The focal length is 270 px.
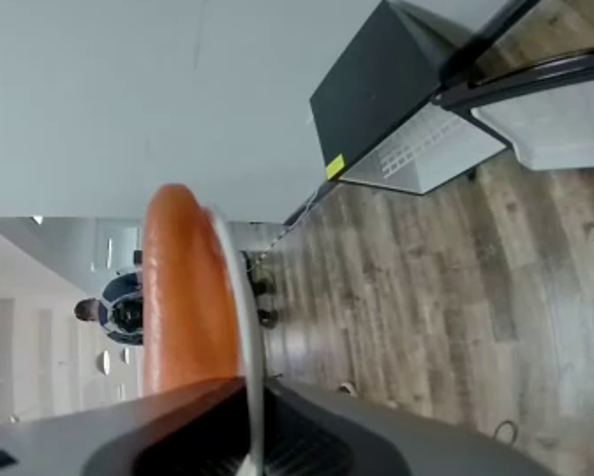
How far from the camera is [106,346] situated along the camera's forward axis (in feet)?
15.124

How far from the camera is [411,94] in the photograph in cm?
51.3

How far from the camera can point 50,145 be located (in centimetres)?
74.4

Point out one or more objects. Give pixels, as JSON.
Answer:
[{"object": "food", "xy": [184, 302]}, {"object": "plate", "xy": [251, 374]}]

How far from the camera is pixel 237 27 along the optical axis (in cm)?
58.2

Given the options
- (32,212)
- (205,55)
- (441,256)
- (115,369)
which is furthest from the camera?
(115,369)

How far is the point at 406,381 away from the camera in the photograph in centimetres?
104.4

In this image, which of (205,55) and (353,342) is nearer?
(205,55)

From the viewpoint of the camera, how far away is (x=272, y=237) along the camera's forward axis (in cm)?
230.3

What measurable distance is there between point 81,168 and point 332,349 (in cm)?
162.5

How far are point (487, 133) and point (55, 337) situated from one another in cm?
614.9

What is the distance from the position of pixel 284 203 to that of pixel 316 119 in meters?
0.831

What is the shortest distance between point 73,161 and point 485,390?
1.790 metres

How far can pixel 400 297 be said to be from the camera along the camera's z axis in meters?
1.112

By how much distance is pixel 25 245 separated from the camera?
1.436 metres

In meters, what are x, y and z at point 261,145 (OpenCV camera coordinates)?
(-0.142, -0.391, 1.080)

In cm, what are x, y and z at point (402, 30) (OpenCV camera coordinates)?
(25.4, -46.6, 51.0)

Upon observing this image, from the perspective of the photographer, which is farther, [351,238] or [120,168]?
[351,238]
